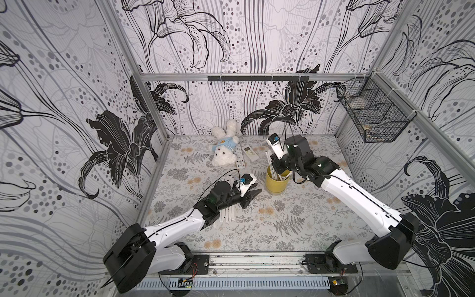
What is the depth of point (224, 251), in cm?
79.8
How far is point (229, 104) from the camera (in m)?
1.10
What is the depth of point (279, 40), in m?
0.83
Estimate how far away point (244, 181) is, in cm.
64.8
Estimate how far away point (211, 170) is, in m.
1.07
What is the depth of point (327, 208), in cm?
90.8
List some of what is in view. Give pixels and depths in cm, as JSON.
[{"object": "white remote control", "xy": [239, 161], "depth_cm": 108.0}, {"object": "black wire basket", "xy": [377, 110], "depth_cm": 90.7}, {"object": "white teddy bear blue shirt", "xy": [224, 154], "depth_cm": 102.2}, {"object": "white remote with screen", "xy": [249, 151], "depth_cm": 113.4}]
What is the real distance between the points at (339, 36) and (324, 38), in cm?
6.4
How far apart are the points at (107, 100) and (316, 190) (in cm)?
106.0
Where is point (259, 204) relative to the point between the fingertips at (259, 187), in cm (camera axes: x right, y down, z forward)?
1.4, 12.1, 16.4
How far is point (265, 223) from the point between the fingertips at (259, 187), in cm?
22.1
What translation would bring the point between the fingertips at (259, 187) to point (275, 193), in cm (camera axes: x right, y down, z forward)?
10.1, 6.8, 18.7
